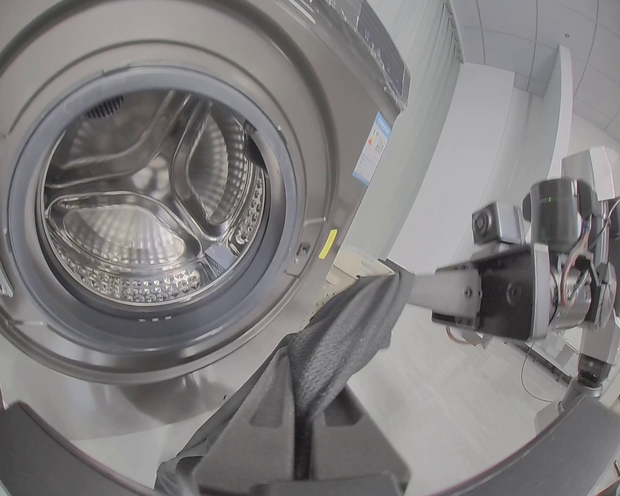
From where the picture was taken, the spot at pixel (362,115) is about 256 mm away.
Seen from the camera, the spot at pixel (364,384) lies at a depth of 683 mm.
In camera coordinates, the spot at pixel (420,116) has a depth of 1454 mm.
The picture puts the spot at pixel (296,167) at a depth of 237 mm.
